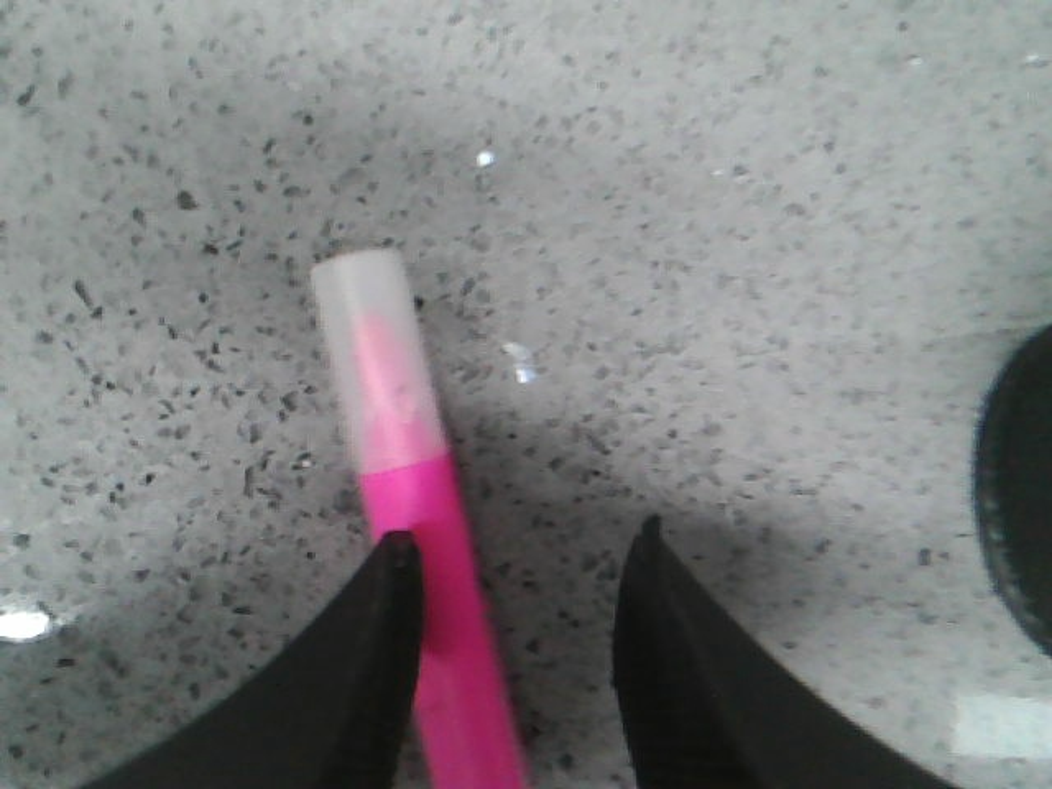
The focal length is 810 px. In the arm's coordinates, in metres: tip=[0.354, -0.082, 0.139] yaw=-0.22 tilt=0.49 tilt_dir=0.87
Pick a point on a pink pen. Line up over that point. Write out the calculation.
Pink pen: at (396, 436)
Going straight down, the gripper lands at: (481, 558)
Error right in the image ≈ -0.017 m
Error up in the image ≈ 0.021 m
Image right, in the arm's axes = (cos(yaw), sin(yaw)) = (cos(-0.22), sin(-0.22)) = (0.976, -0.218)
Image up, in the arm's axes = (-sin(yaw), cos(yaw)) = (0.218, 0.976)
Move = error right × image right + error up × image up = -0.017 × (0.976, -0.218) + 0.021 × (0.218, 0.976) = (-0.012, 0.024) m
Target = tip + move = (0.354, -0.082) + (-0.012, 0.024) = (0.342, -0.058) m
Distance to move = √((-0.012)² + 0.024²) = 0.027 m
Lined up before moving (within 0.02 m)? 0.027 ≥ 0.02, so no
